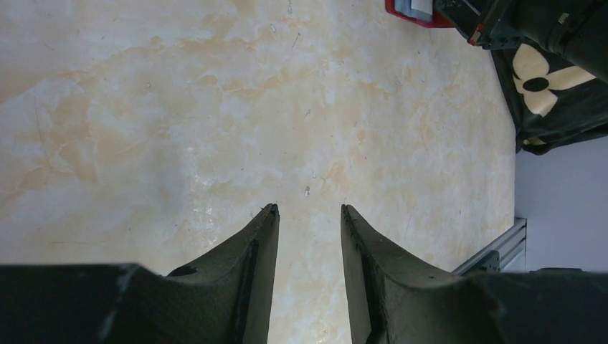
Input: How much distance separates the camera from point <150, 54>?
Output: 174 mm.
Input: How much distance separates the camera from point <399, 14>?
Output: 330 mm.
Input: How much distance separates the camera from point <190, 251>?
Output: 195 mm.
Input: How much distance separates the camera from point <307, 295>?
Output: 265 mm.
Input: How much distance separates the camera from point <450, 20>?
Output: 330 mm.
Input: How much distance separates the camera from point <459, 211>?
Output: 469 mm.
